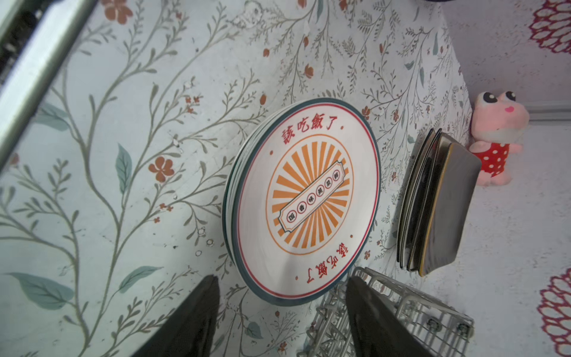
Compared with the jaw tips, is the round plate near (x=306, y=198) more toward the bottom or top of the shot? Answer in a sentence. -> The round plate near (x=306, y=198) is nearer the top of the shot than the jaw tips.
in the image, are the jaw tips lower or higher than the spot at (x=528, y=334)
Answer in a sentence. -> The jaw tips are higher in the image.
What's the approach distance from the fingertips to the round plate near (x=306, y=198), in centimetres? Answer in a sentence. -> In the pointing direction, the distance still to close between the jaws and the round plate near (x=306, y=198) is 9.7 cm.
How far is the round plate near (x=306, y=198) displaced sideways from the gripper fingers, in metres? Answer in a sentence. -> The lateral move that lines the hand up with the round plate near (x=306, y=198) is 0.024 m right.
